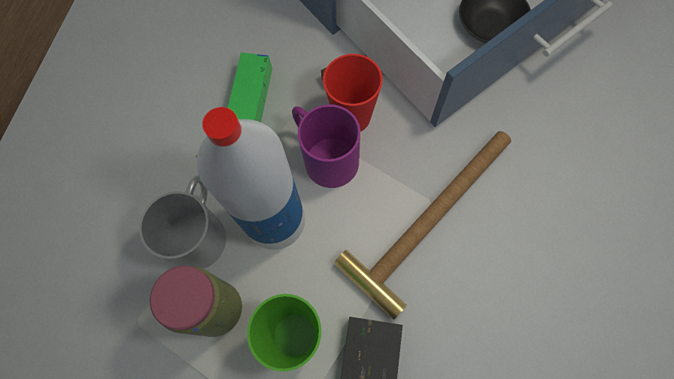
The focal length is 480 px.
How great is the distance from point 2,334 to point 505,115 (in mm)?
792

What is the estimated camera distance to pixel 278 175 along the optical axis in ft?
1.544

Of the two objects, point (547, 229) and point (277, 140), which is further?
point (547, 229)

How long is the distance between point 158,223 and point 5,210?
0.261m

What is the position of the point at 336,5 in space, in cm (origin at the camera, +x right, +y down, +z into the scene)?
(-0.1, -28.9, 75.3)

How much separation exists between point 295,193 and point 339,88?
21.7 cm

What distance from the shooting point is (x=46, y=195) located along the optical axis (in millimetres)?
723

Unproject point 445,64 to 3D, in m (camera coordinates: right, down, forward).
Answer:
(0.174, -0.200, 0.765)

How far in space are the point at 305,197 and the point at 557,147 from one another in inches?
15.30

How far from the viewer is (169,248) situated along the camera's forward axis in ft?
2.246

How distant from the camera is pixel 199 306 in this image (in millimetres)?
518

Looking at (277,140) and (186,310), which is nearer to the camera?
(277,140)

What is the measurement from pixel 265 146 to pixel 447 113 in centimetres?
35.7

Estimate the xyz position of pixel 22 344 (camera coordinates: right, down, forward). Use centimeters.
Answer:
(-43.0, 21.1, 65.4)

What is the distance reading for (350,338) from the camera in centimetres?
61.2

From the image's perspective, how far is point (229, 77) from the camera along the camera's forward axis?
0.781 metres

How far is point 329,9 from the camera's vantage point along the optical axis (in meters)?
0.749

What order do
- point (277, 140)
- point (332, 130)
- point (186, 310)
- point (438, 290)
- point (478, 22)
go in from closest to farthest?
point (277, 140)
point (186, 310)
point (438, 290)
point (332, 130)
point (478, 22)

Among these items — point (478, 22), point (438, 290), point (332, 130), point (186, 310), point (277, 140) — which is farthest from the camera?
point (478, 22)

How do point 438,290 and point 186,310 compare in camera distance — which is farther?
point 438,290

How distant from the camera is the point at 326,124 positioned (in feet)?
2.254

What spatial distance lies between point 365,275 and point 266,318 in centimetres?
14.2

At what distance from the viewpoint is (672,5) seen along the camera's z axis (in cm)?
80.2
